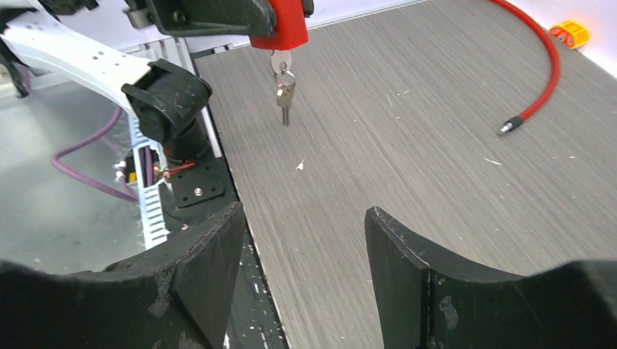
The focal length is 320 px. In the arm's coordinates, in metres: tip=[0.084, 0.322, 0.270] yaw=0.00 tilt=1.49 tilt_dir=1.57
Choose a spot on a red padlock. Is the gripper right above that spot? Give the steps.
Red padlock: pixel (289, 36)
Where the gripper would land: (310, 318)
Gap right in the image ≈ -0.007 m
Gap up in the image ≈ 0.073 m
Image right, in the arm's axes = (cos(yaw), sin(yaw)) = (cos(0.00), sin(0.00)) = (1.000, 0.000)
Image up, in the arm's axes = (-sin(yaw), cos(yaw)) = (0.000, 1.000)
Move = gap right · image right + gap up · image up = -0.007 · (1.000, 0.000) + 0.073 · (0.000, 1.000) = (-0.007, 0.073) m
Goal = tip + move = (0.084, 0.322) + (-0.007, 0.073) = (0.077, 0.395) m
Length of the move = √((-0.007)² + 0.073²) = 0.073 m
Lined up (within 0.02 m)? 0.073 ≥ 0.02, so no
